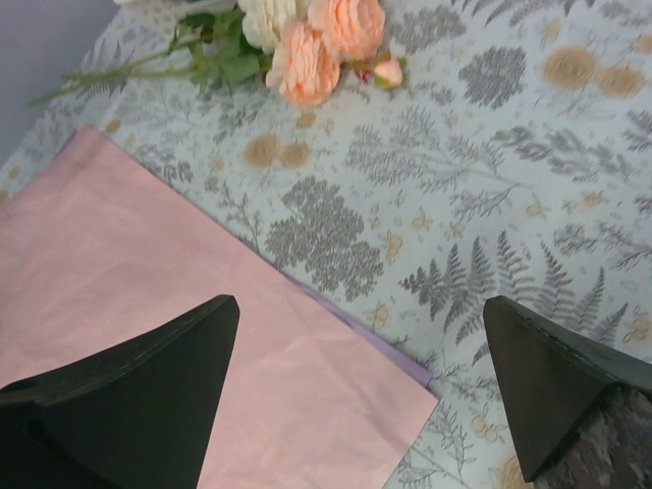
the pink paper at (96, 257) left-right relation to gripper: left
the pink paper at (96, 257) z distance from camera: 482 mm
